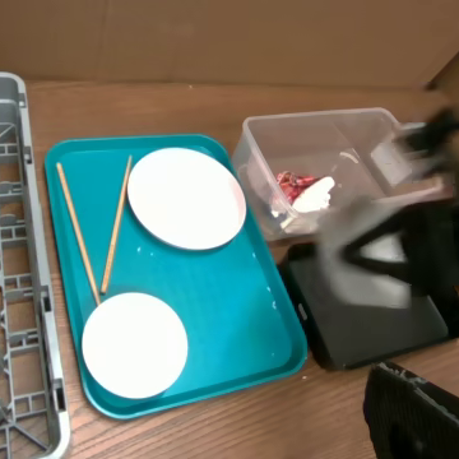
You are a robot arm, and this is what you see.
### For reaching the smooth teal rectangular plastic tray at pixel (219, 284), does the round white plate at pixel (185, 193) go up or down in the picture?
down

### Is the round white plate at pixel (185, 193) too wide to fit between gripper fingers that open to 42 cm?
no

